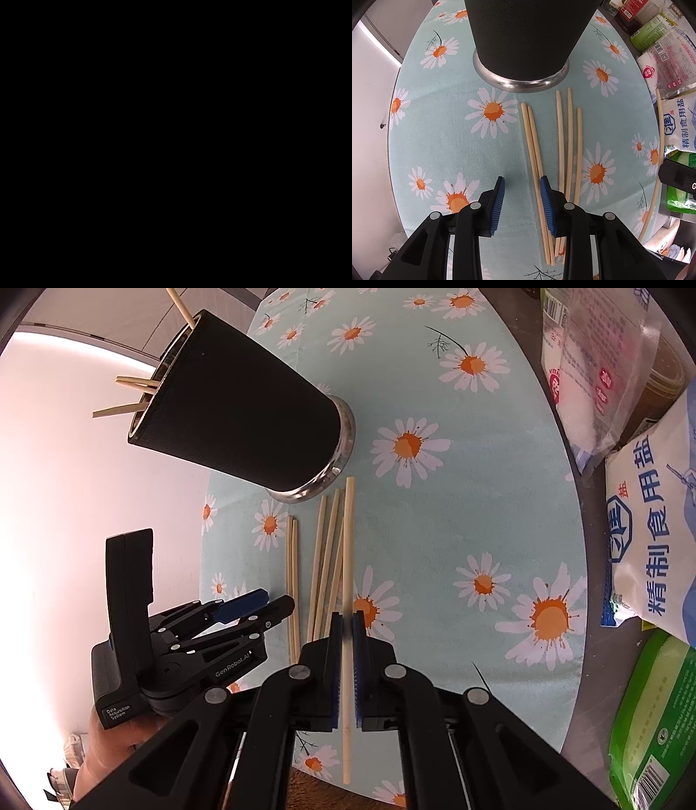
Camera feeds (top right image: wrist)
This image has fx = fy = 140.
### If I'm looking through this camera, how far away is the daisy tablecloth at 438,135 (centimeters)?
12.7 centimeters.

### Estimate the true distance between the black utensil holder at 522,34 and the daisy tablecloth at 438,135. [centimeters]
12.4 centimeters.

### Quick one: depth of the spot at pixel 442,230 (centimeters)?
5.8 centimeters.

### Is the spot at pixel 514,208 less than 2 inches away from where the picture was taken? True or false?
False.

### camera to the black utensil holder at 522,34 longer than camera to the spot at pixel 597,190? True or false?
False.

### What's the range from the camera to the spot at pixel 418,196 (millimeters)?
116 millimeters.

